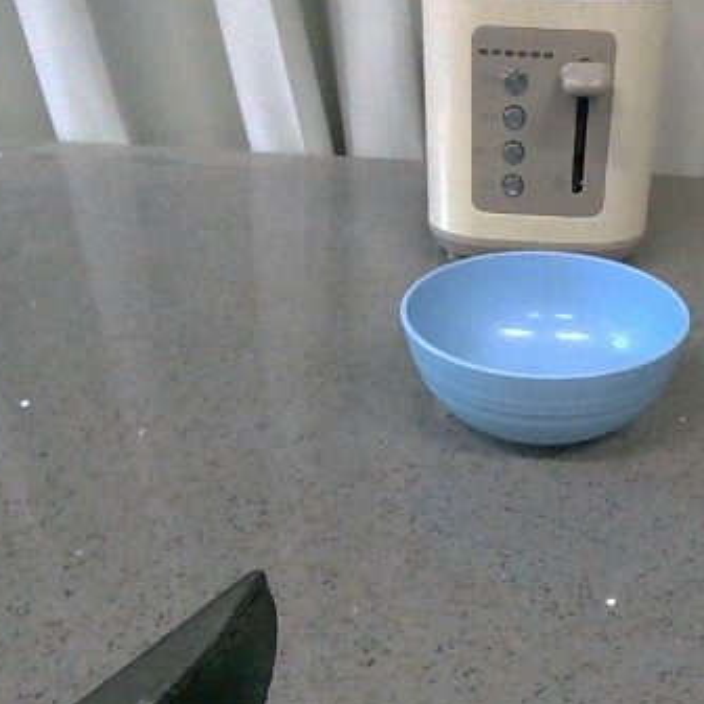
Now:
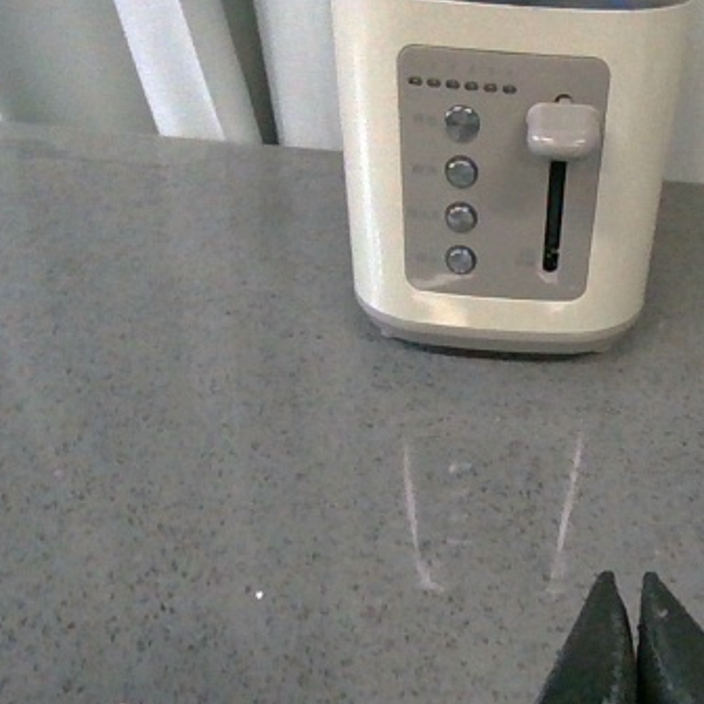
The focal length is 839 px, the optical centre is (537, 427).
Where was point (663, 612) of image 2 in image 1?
on the gripper
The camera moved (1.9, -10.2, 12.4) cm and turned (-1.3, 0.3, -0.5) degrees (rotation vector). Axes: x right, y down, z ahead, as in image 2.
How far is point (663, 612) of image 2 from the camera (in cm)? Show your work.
Match in image 1: it moves with the camera, so can't triangulate
Depth ≈ 8.9 cm
